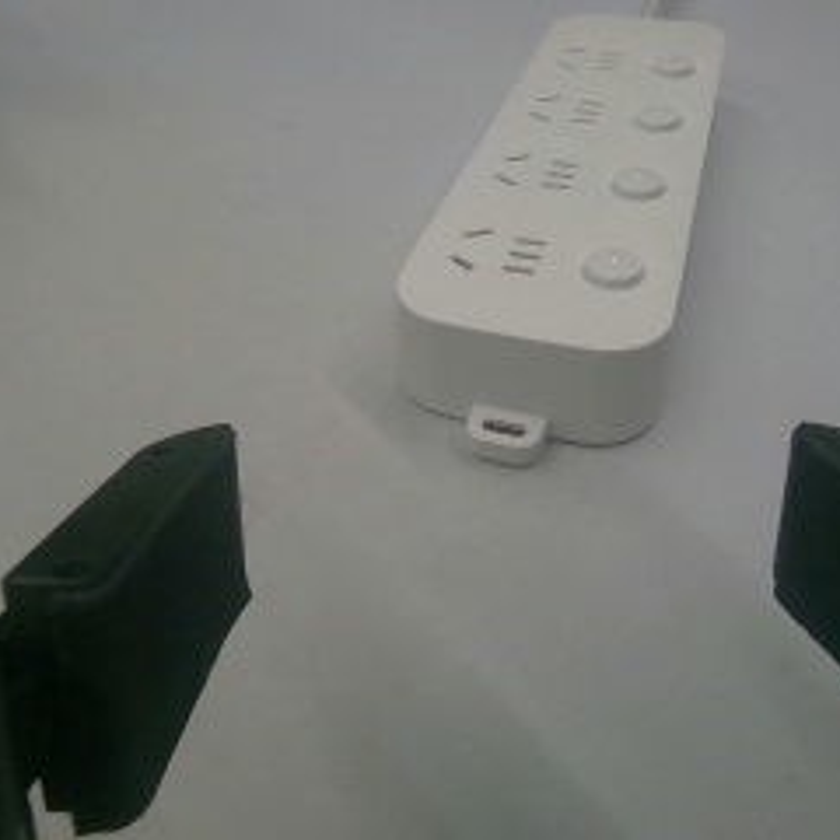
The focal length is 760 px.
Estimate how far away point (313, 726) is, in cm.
14.0
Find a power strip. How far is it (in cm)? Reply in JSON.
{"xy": [540, 278], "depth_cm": 18.1}
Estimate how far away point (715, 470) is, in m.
0.18
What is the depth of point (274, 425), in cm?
19.5
